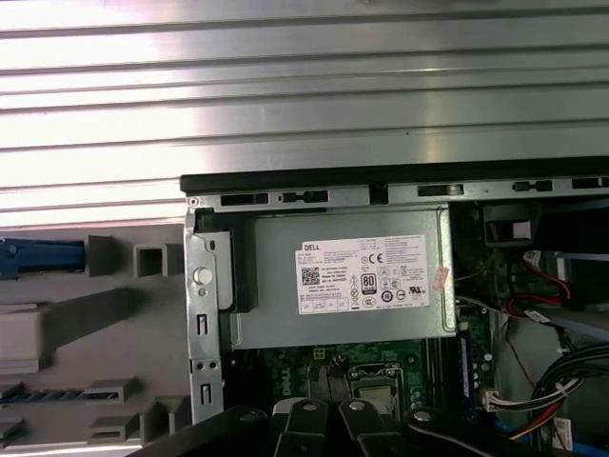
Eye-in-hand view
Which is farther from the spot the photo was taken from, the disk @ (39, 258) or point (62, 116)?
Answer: Point (62, 116).
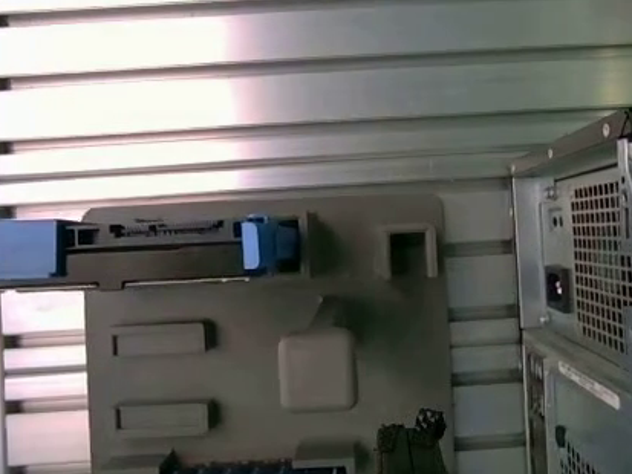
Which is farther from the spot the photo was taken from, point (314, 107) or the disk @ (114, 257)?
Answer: Point (314, 107).
